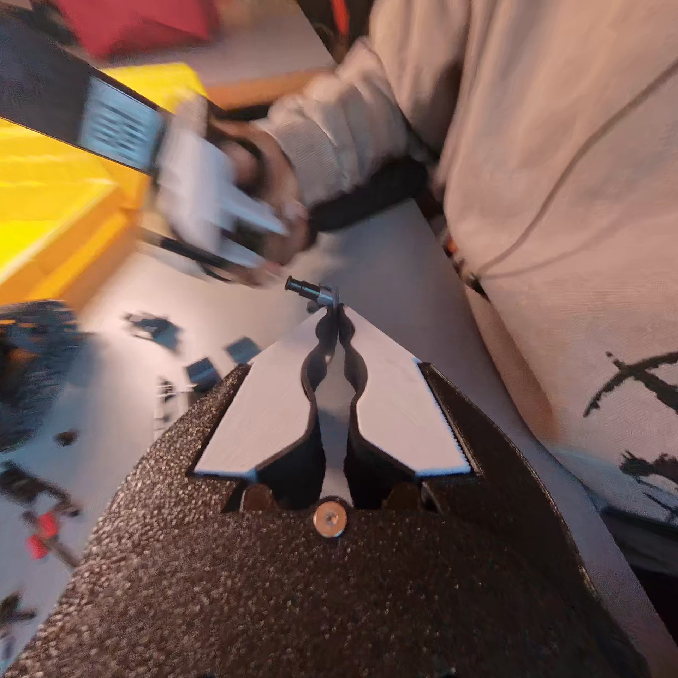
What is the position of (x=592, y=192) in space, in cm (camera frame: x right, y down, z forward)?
(11.5, -6.6, 12.9)

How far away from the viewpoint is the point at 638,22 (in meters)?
0.108

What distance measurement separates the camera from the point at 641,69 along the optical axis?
10.8 cm

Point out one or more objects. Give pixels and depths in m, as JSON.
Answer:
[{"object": "pale sleeve", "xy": [352, 121], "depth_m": 0.265}, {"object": "grey tabletop", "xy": [367, 256], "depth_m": 0.292}, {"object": "small pin", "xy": [313, 291], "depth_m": 0.140}, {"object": "yellow bin", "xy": [55, 190], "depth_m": 0.355}]

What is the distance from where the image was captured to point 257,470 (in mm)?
64

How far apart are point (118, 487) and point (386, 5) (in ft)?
1.453

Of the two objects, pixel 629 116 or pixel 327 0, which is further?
pixel 327 0

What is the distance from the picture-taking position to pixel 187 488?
60mm

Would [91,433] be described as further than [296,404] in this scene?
Yes

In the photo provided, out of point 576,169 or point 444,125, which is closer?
point 576,169

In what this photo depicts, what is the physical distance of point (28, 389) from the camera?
22.8 centimetres

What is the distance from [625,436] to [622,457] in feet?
0.038

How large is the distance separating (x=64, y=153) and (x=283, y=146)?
287 mm

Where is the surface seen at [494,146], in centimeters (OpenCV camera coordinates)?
(9.8, -12.1, 17.9)

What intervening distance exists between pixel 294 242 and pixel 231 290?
100 millimetres

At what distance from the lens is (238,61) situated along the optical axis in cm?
60.4

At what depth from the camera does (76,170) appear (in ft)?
1.088

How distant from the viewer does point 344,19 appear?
70.97 inches
